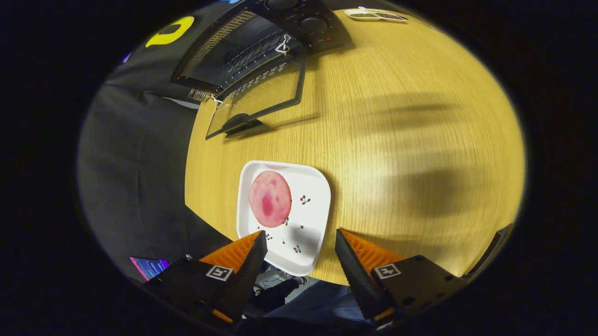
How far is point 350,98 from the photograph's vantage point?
0.493ft

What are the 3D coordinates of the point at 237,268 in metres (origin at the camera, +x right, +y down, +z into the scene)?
(-0.039, 0.071, 0.070)

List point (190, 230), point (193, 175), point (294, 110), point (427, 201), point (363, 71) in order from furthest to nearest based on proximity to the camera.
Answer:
point (190, 230), point (193, 175), point (294, 110), point (363, 71), point (427, 201)

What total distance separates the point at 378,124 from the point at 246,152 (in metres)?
0.210

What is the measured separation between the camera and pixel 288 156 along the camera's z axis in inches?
7.74

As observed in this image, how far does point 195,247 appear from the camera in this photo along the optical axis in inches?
30.18

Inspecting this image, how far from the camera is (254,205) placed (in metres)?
0.221

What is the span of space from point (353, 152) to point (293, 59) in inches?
6.67

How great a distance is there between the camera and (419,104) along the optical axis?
104 mm

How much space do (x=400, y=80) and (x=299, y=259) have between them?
0.933 feet

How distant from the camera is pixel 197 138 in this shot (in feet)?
1.661

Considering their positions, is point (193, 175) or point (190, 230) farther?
point (190, 230)

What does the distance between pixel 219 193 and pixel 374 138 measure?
0.351 metres

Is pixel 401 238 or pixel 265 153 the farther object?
pixel 265 153

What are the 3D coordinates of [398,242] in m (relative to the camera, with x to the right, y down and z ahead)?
(0.097, 0.082, 0.108)

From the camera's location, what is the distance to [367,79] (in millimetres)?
137

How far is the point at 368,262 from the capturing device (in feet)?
0.246
